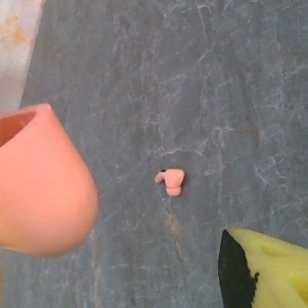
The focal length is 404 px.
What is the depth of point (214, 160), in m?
0.309
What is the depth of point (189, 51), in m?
0.366
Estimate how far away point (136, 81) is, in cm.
41.3
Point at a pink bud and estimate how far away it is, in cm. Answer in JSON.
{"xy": [169, 181], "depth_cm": 32.4}
